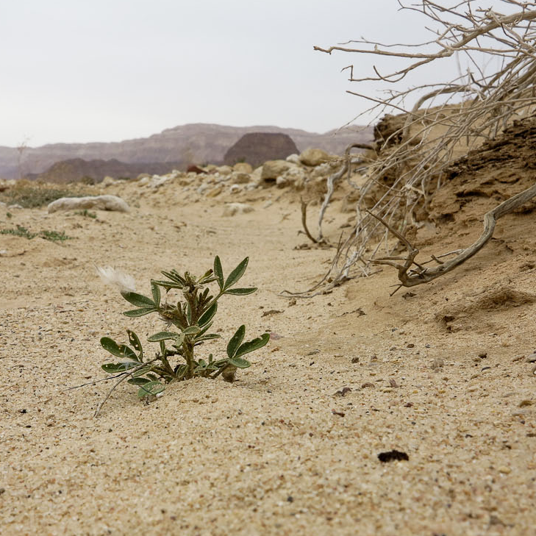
Q1. Give me a length estimate for the rock near (90, 204). In m, please.
A1. It's about 0.33 m long.

Q2. Can you tell how far the rock near (90, 204) is from the camera (m)?
A2. That's 2.67 m.

